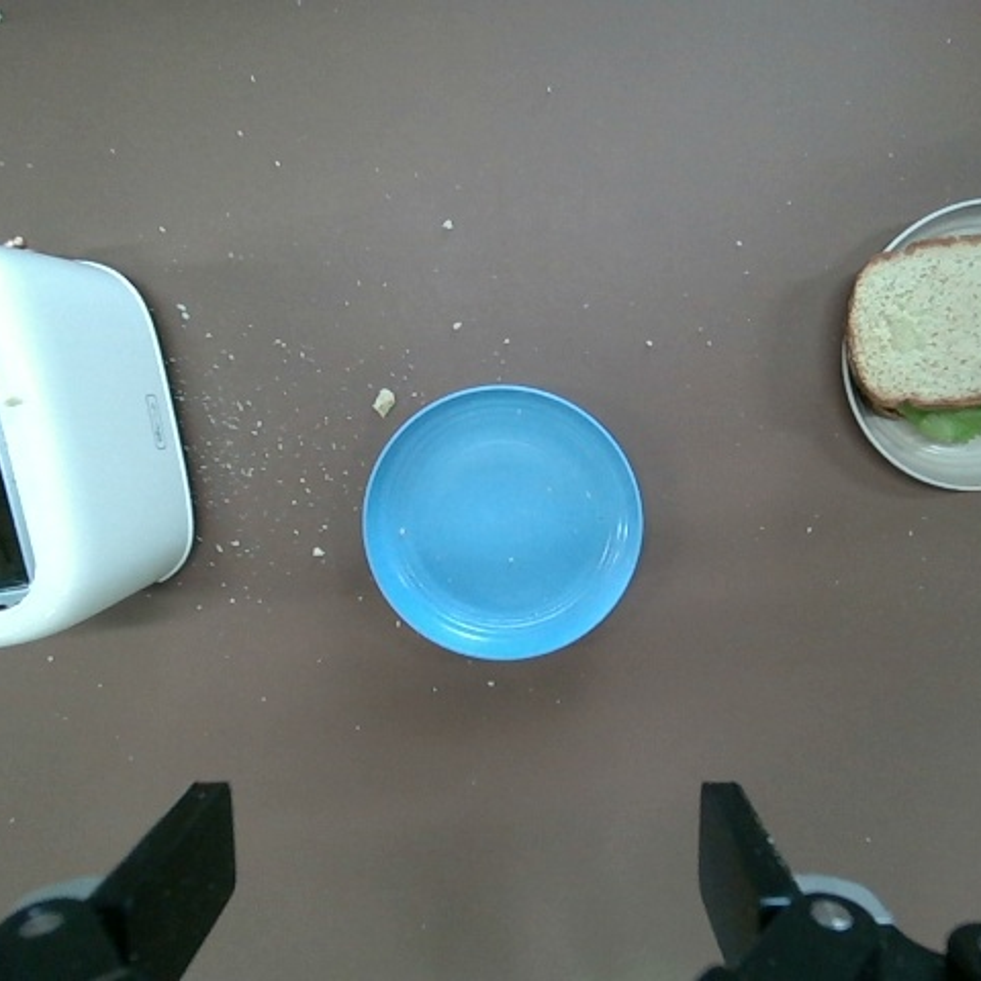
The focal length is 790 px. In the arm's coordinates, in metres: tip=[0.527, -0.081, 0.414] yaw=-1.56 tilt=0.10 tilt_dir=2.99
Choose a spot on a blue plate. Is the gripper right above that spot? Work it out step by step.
Blue plate: at (501, 509)
Going straight down, the gripper lands at: (515, 477)
Gap right in the picture ≈ -0.010 m
Gap up in the picture ≈ -0.024 m
Picture right, in the arm's axes = (cos(yaw), sin(yaw)) = (cos(-1.56), sin(-1.56)) = (0.011, -1.000)
Picture up, in the arm's axes = (-sin(yaw), cos(yaw)) = (1.000, 0.011)
Move = gap right × picture right + gap up × picture up = -0.010 × (0.011, -1.000) + (-0.024) × (1.000, 0.011) = (-0.024, 0.010) m
Goal = tip + move = (0.527, -0.081) + (-0.024, 0.010) = (0.503, -0.071) m
Length of the move = √((-0.024)² + 0.010²) = 0.026 m
Lined up (within 0.02 m)? 0.026 ≥ 0.02, so no
